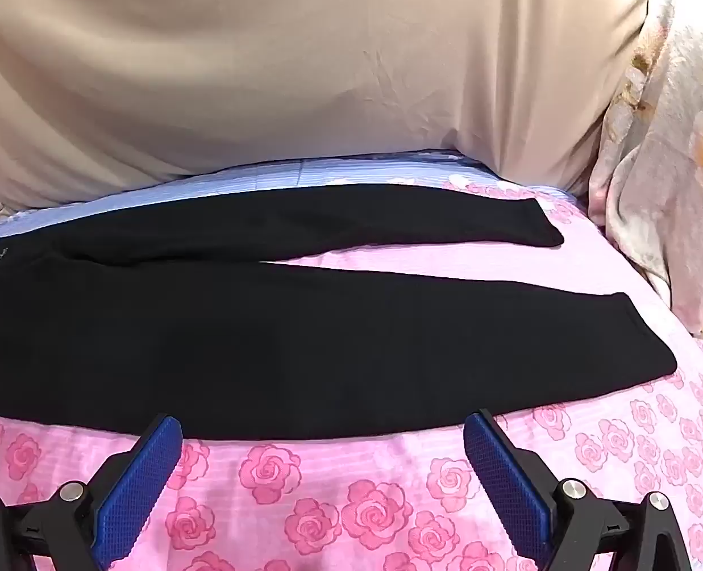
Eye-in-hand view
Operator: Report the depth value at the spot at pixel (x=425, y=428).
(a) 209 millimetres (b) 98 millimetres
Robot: a
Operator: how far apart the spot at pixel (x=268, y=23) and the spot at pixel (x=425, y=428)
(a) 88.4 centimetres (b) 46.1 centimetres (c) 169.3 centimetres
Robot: b
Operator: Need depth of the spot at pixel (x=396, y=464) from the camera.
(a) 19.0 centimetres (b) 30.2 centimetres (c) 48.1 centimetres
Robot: a
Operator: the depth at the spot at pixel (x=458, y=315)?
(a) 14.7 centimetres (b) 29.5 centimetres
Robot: b
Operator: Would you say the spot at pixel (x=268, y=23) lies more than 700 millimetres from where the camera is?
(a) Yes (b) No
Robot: b
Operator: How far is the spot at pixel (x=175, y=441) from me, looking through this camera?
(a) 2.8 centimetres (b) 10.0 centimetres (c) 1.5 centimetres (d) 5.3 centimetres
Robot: b
